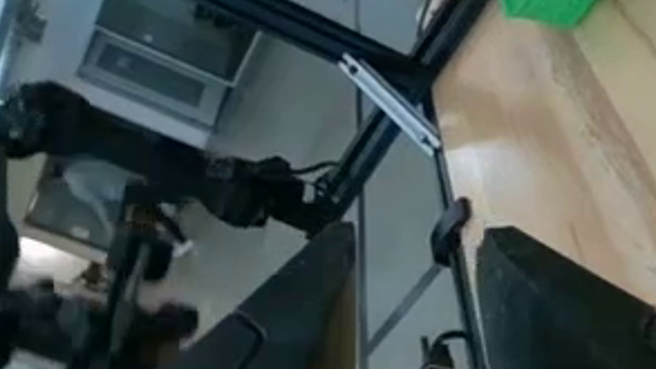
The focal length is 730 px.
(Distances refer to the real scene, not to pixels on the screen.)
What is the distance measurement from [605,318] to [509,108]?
57.6cm

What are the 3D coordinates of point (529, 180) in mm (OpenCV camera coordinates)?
(155, -4, 554)

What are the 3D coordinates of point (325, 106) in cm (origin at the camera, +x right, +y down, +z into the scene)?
(-0.9, -44.7, 408.6)

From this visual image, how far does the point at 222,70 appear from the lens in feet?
15.922

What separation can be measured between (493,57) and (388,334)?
1.795 meters

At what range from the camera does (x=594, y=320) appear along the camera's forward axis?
73mm

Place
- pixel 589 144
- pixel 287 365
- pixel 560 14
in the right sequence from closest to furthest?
pixel 287 365 → pixel 589 144 → pixel 560 14

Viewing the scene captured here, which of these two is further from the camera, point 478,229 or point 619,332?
point 478,229

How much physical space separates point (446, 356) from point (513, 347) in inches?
17.92

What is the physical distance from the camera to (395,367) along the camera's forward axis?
2.250m

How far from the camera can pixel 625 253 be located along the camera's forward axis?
0.425m

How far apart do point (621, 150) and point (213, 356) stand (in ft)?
1.460

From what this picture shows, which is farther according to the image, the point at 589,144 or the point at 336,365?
the point at 589,144

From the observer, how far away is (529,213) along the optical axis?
1.763ft

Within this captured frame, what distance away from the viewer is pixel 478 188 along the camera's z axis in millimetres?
628

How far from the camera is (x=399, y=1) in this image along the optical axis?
3.803 m

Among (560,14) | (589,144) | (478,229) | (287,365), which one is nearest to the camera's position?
(287,365)

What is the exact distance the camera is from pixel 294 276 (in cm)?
8.6

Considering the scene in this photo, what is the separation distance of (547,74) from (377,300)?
81.50 inches

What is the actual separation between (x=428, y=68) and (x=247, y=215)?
299mm

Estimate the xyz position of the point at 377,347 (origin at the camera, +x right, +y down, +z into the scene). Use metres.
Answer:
(0.167, 0.540, 2.460)

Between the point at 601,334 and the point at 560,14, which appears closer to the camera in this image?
the point at 601,334

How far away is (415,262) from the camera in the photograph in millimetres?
2409
